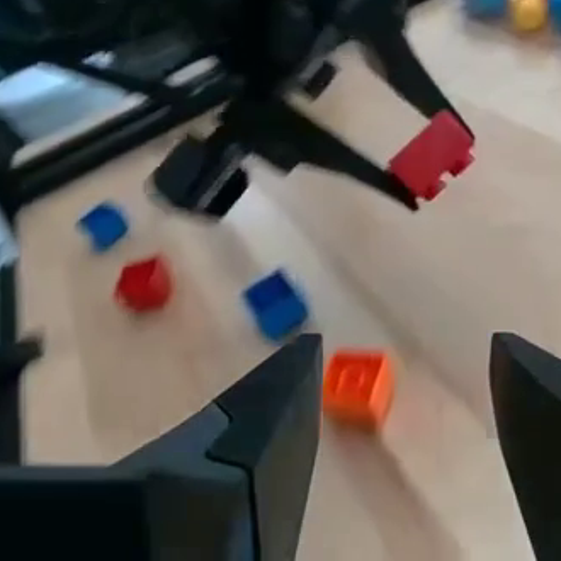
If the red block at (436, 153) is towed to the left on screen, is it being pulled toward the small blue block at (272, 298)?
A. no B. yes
B
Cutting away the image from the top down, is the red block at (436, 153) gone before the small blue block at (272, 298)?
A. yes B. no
A
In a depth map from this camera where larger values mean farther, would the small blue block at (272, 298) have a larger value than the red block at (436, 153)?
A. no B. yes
B
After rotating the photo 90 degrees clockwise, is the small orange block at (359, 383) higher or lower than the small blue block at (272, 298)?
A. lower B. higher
A
